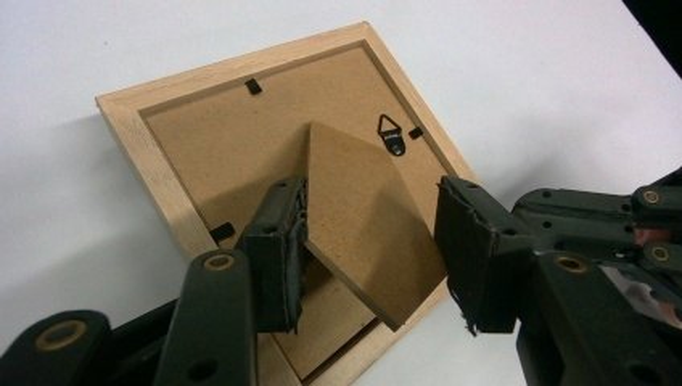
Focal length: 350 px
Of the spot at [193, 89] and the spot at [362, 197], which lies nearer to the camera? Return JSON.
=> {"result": "spot at [362, 197]"}
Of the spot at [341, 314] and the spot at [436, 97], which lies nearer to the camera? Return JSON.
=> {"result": "spot at [341, 314]"}
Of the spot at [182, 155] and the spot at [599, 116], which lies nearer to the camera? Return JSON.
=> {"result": "spot at [182, 155]"}
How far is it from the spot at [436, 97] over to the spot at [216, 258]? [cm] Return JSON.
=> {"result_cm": 18.0}
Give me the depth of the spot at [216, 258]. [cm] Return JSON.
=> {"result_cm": 6.9}
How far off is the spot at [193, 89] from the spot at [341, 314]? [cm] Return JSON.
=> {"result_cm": 9.4}
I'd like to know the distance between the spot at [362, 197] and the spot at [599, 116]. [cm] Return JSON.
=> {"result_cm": 27.3}
